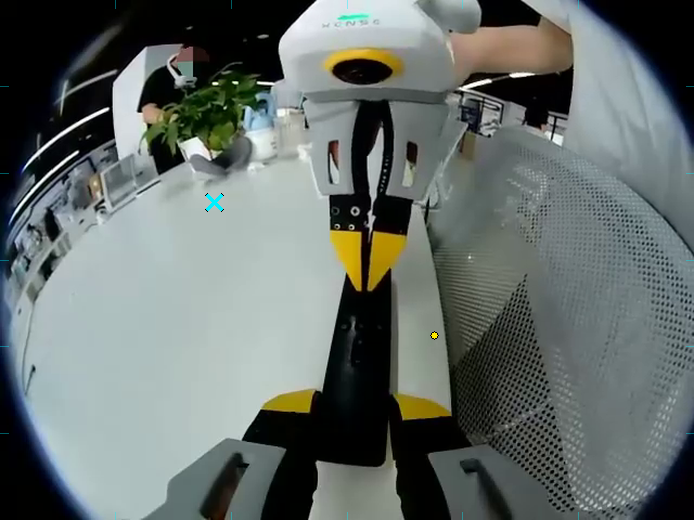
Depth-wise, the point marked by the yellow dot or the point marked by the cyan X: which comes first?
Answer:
the point marked by the yellow dot
